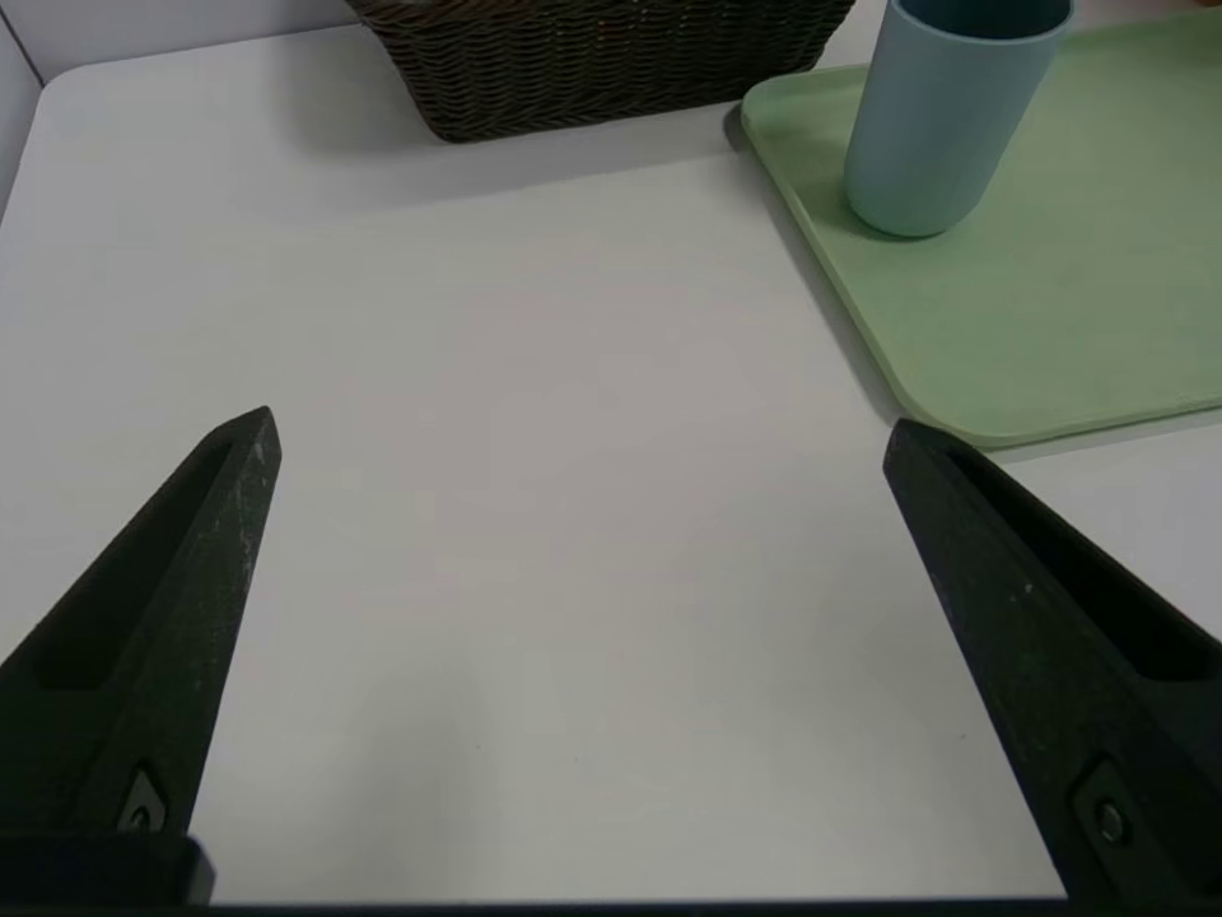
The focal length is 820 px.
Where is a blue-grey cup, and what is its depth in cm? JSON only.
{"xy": [962, 49], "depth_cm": 32.2}
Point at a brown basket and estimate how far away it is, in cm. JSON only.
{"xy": [516, 65], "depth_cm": 43.2}
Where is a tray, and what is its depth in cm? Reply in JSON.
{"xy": [1120, 301], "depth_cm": 37.5}
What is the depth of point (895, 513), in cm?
32.3
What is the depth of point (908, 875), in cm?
25.1
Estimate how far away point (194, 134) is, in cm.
51.1
